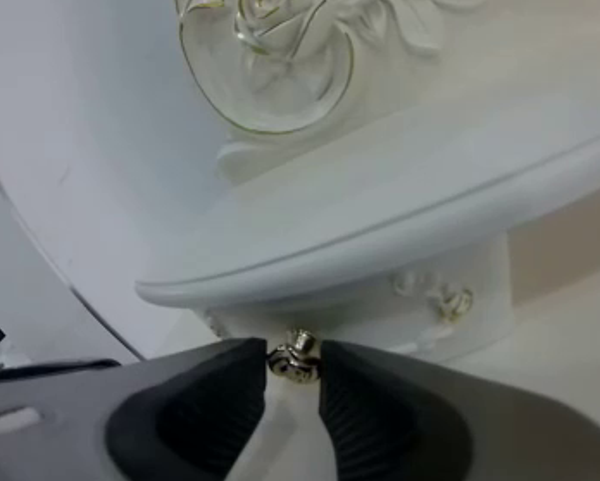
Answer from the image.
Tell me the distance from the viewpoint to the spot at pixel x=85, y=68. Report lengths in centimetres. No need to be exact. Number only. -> 23
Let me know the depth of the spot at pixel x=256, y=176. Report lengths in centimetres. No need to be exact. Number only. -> 22
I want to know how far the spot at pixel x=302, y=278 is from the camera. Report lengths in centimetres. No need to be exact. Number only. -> 7
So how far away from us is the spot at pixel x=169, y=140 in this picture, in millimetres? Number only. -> 261
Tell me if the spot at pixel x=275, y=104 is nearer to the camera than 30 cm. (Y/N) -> Y.
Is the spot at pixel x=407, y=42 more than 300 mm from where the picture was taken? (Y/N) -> N.
